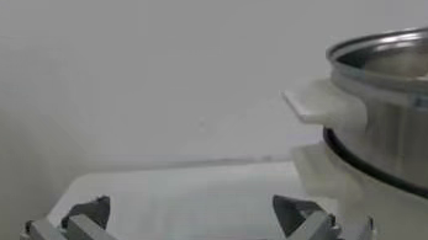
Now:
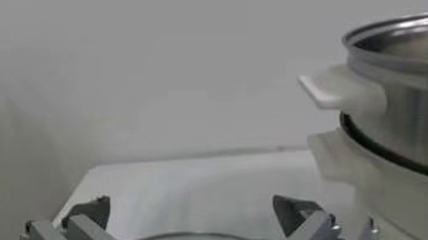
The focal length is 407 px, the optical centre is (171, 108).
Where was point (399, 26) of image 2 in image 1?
[382, 41]
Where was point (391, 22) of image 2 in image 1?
[375, 37]
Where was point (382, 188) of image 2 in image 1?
[364, 203]
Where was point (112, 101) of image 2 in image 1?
[100, 109]
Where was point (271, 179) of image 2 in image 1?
[257, 189]
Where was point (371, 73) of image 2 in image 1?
[354, 88]
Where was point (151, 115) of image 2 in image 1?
[138, 123]
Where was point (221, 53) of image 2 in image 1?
[209, 63]
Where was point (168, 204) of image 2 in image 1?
[153, 214]
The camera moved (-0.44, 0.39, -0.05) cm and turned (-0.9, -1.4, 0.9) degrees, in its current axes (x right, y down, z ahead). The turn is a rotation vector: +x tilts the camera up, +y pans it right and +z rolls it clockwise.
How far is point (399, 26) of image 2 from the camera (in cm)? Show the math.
Match in image 1: (382, 41)
Lens distortion: small
Without the rotation = (382, 41) rotated by (0.9, 1.4, -0.9) degrees = (394, 30)
Parallax in x = 394 − 399 = -5 px, too small to triangulate
Depth ≈ 40.8 cm
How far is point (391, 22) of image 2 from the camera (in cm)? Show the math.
Match in image 1: (375, 37)
Lens distortion: small
Without the rotation = (375, 37) rotated by (0.9, 1.4, -0.9) degrees = (387, 26)
Parallax in x = 387 − 391 = -4 px, too small to triangulate
Depth ≈ 41.1 cm
